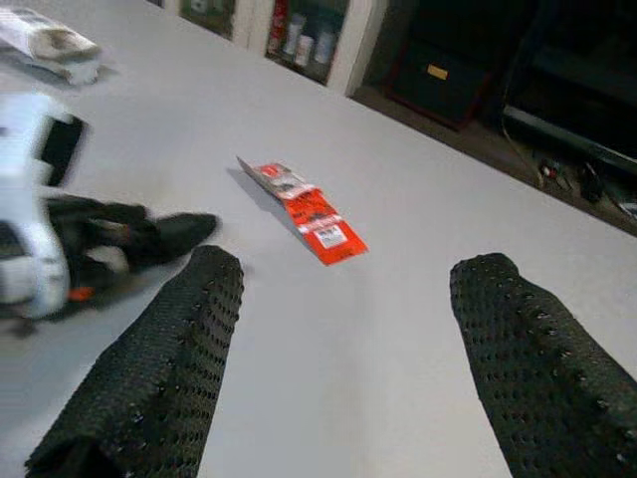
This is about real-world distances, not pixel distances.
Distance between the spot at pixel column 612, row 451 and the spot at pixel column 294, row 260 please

301 millimeters

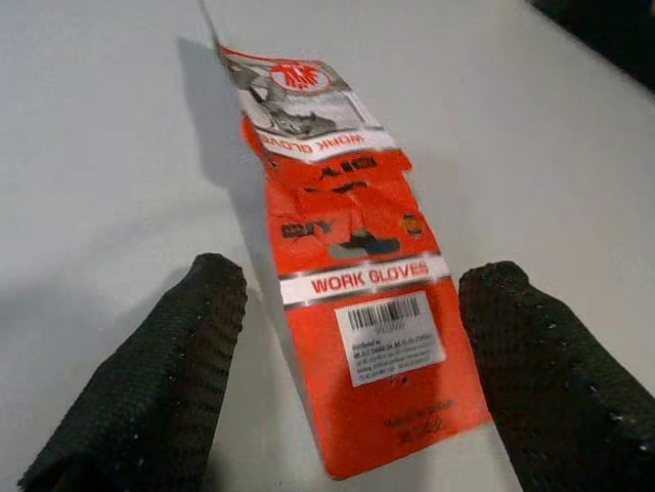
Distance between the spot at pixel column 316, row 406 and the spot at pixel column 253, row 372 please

18 millimeters

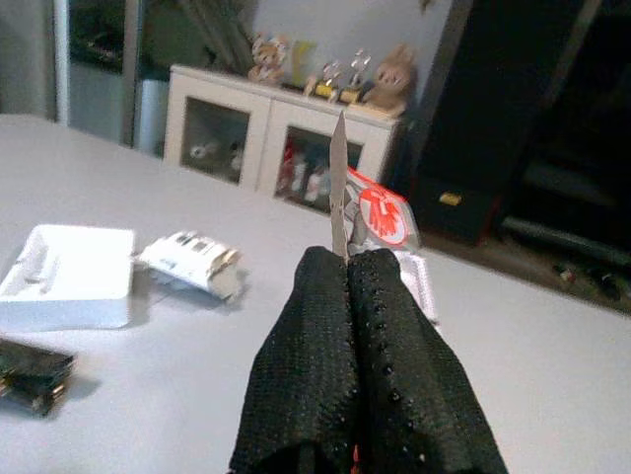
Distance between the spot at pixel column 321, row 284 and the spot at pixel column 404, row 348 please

21 millimeters

